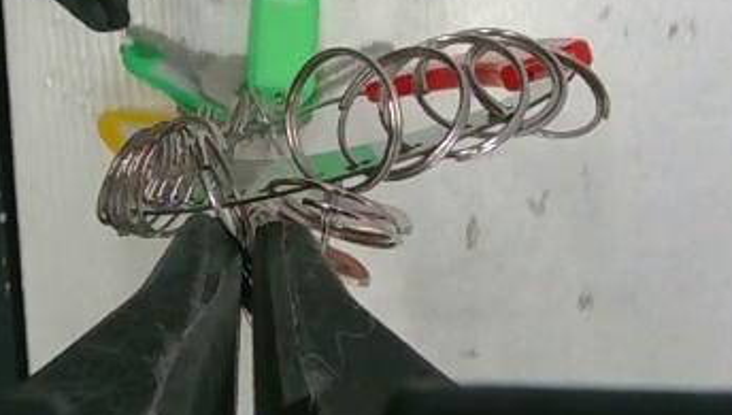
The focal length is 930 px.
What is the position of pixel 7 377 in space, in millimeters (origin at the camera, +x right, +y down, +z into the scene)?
(-129, 61, 326)

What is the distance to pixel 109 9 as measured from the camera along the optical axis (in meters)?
0.14

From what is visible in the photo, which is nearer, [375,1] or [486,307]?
[375,1]

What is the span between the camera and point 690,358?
1.085 feet

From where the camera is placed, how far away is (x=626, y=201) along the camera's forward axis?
1.048 feet

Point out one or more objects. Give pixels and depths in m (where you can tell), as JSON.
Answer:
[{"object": "green key", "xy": [279, 28], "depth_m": 0.294}, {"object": "yellow key", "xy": [124, 124]}]

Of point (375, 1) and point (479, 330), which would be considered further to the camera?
point (479, 330)

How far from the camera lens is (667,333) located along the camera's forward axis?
0.33 meters

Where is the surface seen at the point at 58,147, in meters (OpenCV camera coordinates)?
(-0.106, -0.020, 0.310)

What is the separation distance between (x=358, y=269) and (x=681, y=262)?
0.11 metres

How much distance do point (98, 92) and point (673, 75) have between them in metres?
0.19

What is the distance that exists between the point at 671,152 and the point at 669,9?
47 mm

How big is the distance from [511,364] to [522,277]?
3.1 cm

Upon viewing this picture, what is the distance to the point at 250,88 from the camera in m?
0.30

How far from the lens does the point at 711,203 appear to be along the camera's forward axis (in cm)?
32.0

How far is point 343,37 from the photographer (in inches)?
12.03

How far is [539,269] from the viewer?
323 millimetres
